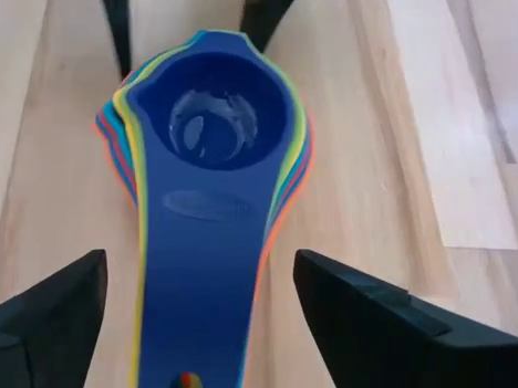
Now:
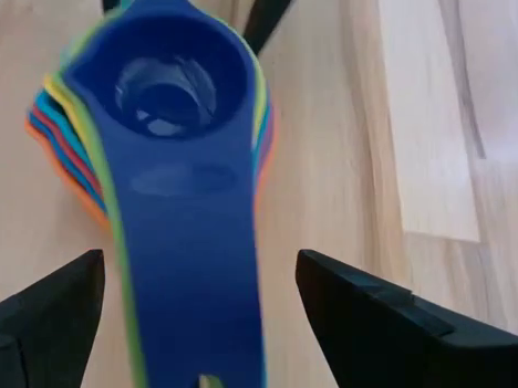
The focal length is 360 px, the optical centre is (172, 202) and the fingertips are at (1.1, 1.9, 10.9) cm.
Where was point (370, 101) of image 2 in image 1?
[396, 120]
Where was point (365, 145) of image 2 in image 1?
[397, 166]
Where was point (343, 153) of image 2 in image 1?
[377, 175]
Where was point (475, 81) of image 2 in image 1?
[495, 84]
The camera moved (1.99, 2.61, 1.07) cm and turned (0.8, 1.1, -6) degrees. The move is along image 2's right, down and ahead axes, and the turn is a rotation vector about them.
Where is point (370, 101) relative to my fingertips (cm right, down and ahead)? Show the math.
Same point in image 1: (396, 120)
Lens distortion: small
With the camera's turn undone = (396, 120) rotated by (-0.8, -1.1, 6) degrees = (393, 149)
Parallax in y = 149 - 101 = 48 px
Pixels from centre = 149 - 202 = -53 px
Depth = (focal length × move down - pixels from centre × move ahead) / parallax = (360 × 2.61 - (-53) × 1.07) / 48 = (939.6 - (-56.71)) / 48 = 996.31 / 48 = 20.8 cm
Right of the camera = (x - centre x) × depth / focal length = (370 - 172) × 20.8 / 360 = 11.4 cm
Down from the camera = (y - centre y) × depth / focal length = (101 - 202) × 20.8 / 360 = -5.8 cm
From the fingertips = (right, down, depth) - fingertips = (11.4, -5.8, 20.8) - (1.1, 1.9, 10.9) = (10.3, -7.7, 9.9) cm
If I closed now, would that point be between the fingertips? no
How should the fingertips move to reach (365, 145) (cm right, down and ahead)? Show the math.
Same point in image 1: (397, 166)
Lens distortion: small
With the camera's turn undone = (397, 166) rotated by (-0.8, -1.1, 6) degrees = (390, 194)
Parallax in y = 194 - 145 = 49 px
Pixels from centre = 194 - 202 = -8 px
Depth = (focal length × move down - pixels from centre × move ahead) / parallax = (360 × 2.61 - (-8) × 1.07) / 49 = (939.6 - (-8.56)) / 49 = 948.16 / 49 = 19.4 cm
Right of the camera = (x - centre x) × depth / focal length = (365 - 172) × 19.4 / 360 = 10.4 cm
Down from the camera = (y - centre y) × depth / focal length = (145 - 202) × 19.4 / 360 = -3.1 cm
From the fingertips = (right, down, depth) - fingertips = (10.4, -3.1, 19.4) - (1.1, 1.9, 10.9) = (9.3, -5.0, 8.5) cm
If I closed now, would that point be between the fingertips? no
